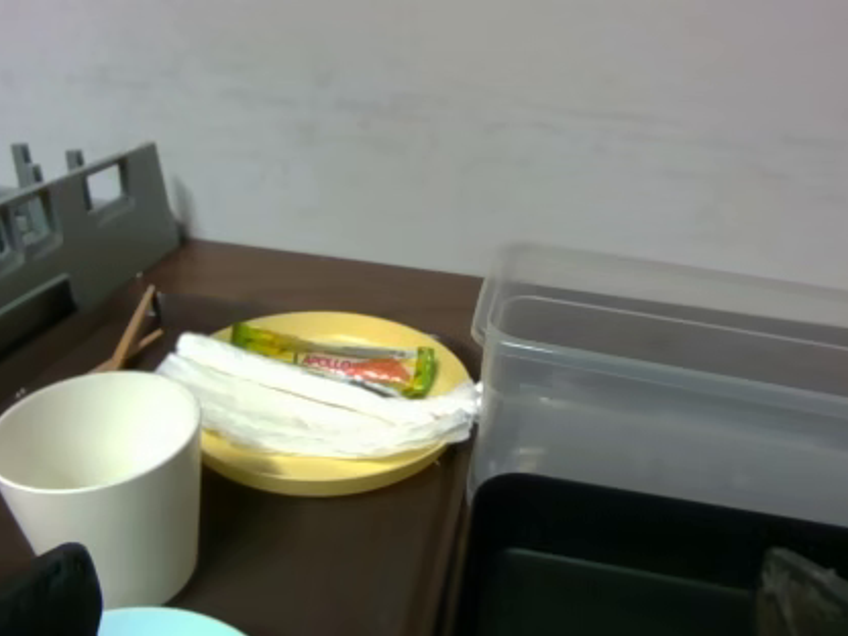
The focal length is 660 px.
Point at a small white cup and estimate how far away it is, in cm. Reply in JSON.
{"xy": [92, 447], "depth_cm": 28.7}
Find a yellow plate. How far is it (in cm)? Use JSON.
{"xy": [274, 471], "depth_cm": 35.9}
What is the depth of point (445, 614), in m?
0.280
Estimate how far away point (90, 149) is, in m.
0.627
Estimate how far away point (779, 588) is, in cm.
9.0
